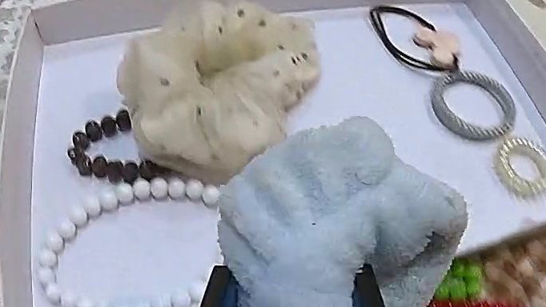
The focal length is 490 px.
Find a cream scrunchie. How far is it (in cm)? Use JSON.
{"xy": [206, 88], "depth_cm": 25.0}
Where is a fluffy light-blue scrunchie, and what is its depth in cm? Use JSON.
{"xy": [327, 203], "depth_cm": 11.5}
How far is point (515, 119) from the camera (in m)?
0.308
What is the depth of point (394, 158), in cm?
12.7
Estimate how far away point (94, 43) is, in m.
0.309
